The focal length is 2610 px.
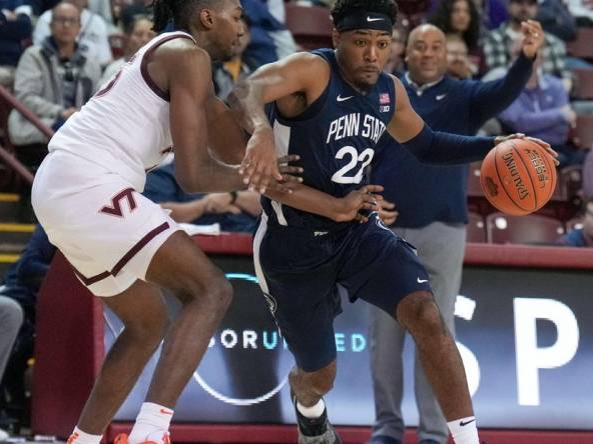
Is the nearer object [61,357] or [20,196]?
[61,357]

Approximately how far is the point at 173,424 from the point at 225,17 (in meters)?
4.38

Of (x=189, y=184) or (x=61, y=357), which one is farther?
(x=61, y=357)

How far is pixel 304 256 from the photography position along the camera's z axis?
1125 centimetres

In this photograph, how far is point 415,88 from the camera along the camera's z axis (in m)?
14.2

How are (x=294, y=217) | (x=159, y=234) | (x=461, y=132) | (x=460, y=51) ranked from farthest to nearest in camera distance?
(x=460, y=51)
(x=461, y=132)
(x=294, y=217)
(x=159, y=234)

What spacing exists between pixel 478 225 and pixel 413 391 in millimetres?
4909

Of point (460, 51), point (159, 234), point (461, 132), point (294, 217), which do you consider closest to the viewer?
point (159, 234)

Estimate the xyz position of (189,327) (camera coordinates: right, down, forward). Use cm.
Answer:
(-38, 38, 940)

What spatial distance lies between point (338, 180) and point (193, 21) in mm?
1205

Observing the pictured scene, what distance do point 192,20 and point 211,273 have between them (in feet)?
3.88

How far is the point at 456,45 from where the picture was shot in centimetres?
1920

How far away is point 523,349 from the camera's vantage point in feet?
49.1

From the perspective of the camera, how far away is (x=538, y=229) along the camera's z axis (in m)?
20.2

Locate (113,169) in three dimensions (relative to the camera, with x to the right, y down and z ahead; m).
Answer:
(-0.69, -0.20, 9.77)

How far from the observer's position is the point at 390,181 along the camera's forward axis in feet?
45.5

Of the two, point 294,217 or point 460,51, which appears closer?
point 294,217

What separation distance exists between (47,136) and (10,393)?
2.39 meters

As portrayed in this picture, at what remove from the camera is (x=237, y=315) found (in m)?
14.5

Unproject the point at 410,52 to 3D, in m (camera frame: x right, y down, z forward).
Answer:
(0.62, -0.93, 14.28)

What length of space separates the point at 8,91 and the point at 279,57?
104 inches

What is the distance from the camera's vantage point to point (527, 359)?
15.0 meters

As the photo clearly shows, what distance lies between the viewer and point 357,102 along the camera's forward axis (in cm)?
1108
